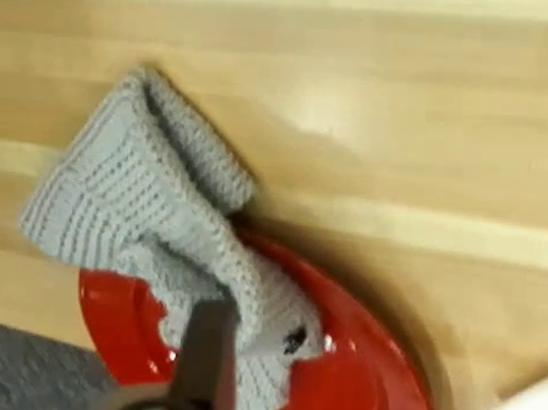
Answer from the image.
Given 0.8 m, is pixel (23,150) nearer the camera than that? yes
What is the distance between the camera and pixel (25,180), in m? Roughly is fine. 0.57 m
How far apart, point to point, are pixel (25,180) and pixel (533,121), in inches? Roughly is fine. 14 in
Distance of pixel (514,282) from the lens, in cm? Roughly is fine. 42 cm
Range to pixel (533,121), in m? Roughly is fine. 0.37 m
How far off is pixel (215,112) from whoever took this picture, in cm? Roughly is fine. 45 cm
